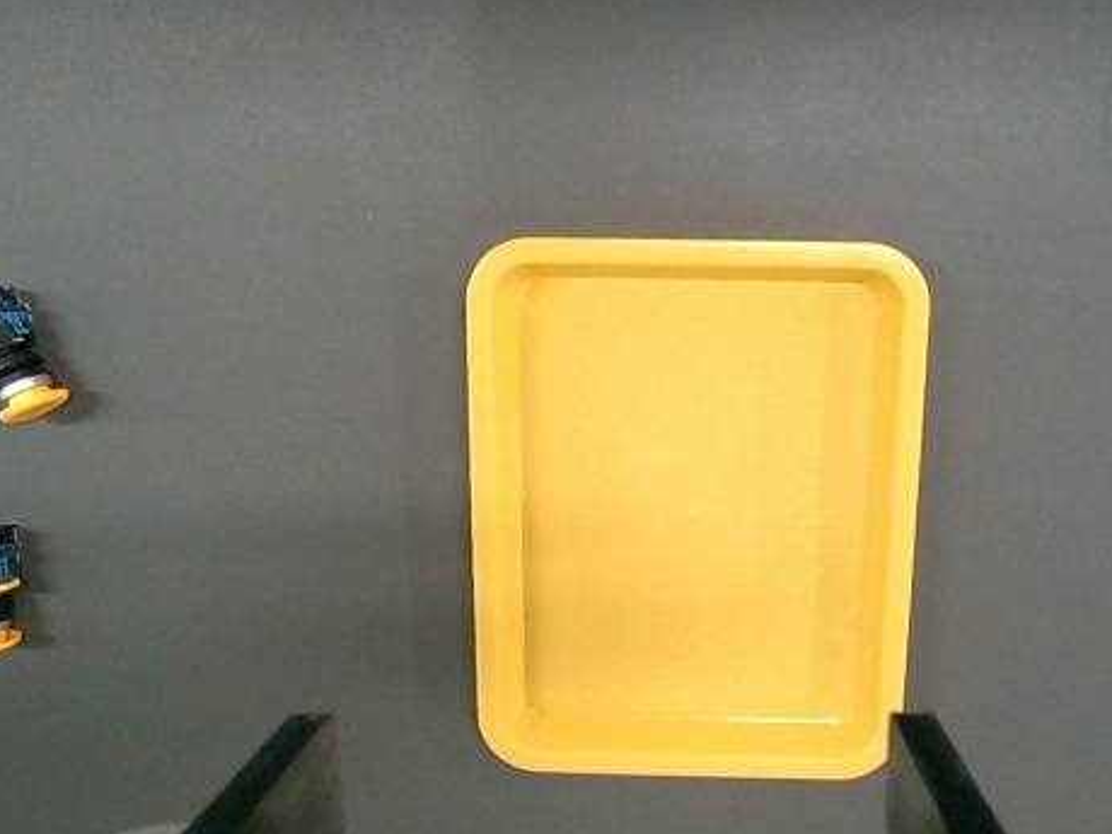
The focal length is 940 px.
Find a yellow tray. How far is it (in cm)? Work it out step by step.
Position in the image: (699, 259)
Edge pixels: (688, 777), (700, 241)
Apparent size = sqrt((700 - 688)^2 + (777 - 241)^2) = 536 px
Real size: about 33.3 cm
Distance = focal length * real size / apparent size = 940 * 33.3 / 536 = 58.4 cm
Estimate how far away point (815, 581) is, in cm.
58.7
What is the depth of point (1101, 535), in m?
0.576
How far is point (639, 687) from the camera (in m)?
0.606
